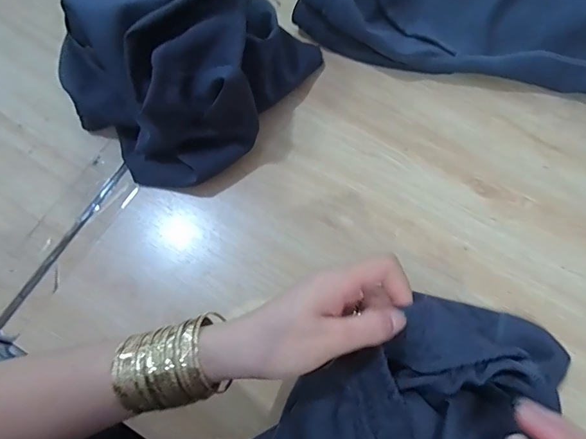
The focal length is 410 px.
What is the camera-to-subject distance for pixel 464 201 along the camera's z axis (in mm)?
404

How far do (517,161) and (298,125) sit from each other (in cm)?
22.9

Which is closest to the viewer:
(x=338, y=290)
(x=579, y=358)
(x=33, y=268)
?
(x=338, y=290)

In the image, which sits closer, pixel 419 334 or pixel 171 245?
pixel 419 334

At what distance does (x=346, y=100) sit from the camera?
445 millimetres

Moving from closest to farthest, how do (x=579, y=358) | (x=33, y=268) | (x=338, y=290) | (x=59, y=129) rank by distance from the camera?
(x=338, y=290) → (x=579, y=358) → (x=33, y=268) → (x=59, y=129)

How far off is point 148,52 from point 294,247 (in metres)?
0.21

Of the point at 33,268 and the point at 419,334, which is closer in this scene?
the point at 419,334

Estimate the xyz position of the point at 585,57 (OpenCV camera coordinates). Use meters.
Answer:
(0.305, -0.168, 0.413)

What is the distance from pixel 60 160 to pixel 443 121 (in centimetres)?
40.8

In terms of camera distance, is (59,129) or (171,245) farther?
(59,129)

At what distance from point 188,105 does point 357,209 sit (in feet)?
0.61

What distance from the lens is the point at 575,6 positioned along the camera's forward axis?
42.1 centimetres

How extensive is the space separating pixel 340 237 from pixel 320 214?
31 mm

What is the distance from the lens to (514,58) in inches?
16.38

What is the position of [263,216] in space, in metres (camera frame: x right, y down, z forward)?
(-0.028, -0.003, 0.416)

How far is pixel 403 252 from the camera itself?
39.2cm

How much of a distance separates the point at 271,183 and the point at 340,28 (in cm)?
17.1

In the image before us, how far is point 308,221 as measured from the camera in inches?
16.07

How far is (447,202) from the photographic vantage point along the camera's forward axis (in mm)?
405

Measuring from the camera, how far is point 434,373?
0.801 feet

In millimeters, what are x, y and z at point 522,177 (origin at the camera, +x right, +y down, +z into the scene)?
(233, -42, 405)

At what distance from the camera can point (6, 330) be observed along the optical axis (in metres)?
0.40
